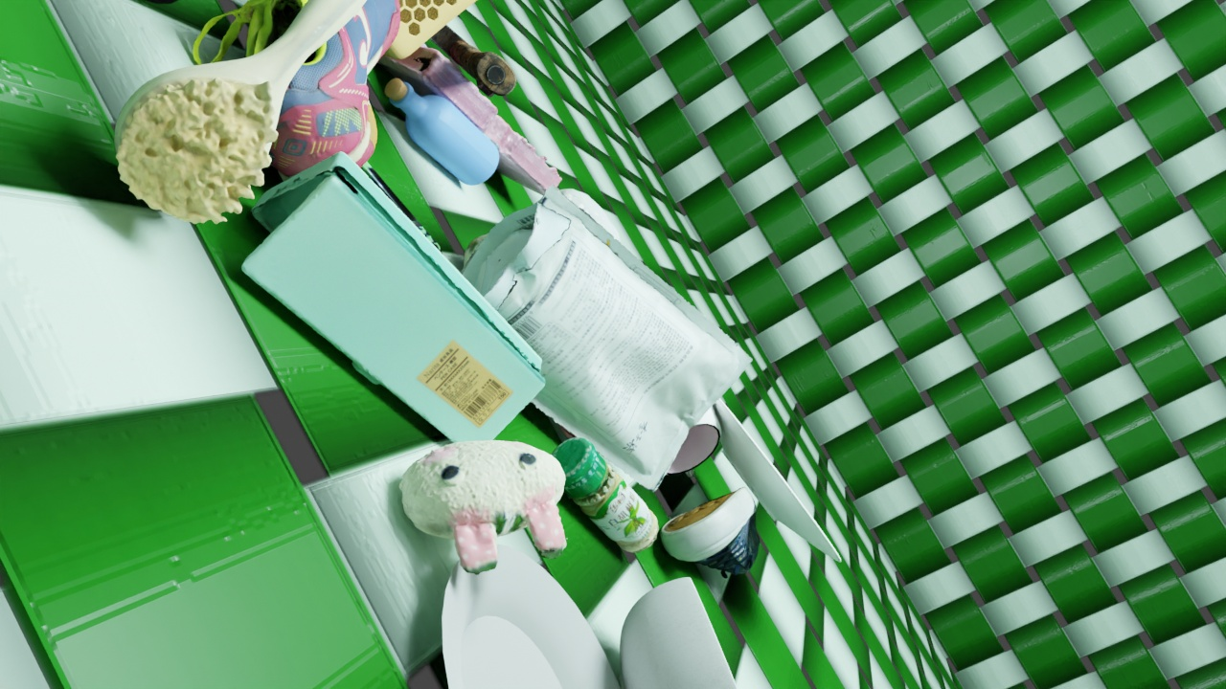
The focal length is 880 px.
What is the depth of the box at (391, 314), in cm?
49.3
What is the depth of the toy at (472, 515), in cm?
46.8
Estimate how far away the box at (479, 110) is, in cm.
90.1
